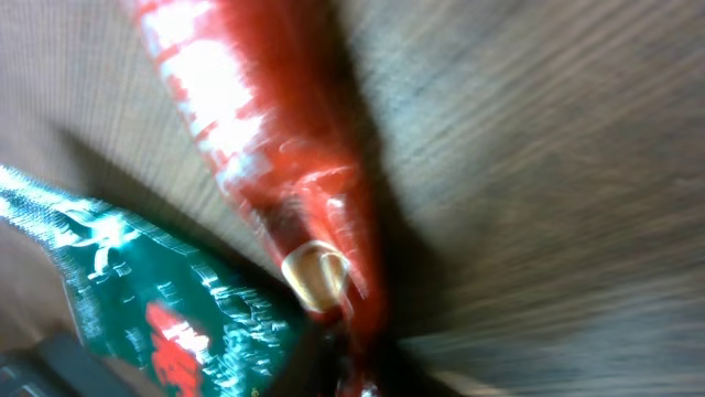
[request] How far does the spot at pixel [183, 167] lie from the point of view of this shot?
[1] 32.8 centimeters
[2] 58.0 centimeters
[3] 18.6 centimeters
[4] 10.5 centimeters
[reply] [4]
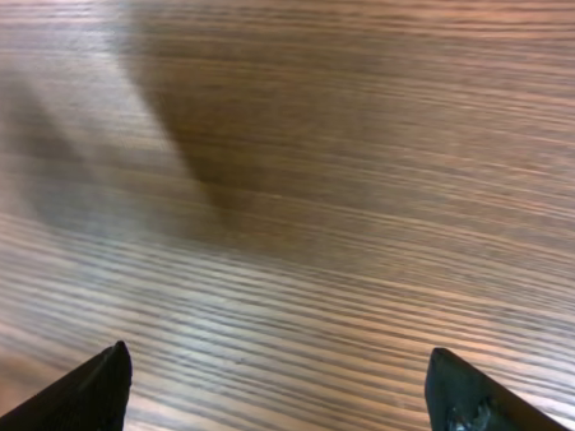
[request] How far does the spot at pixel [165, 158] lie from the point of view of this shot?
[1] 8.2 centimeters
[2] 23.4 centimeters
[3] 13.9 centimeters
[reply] [2]
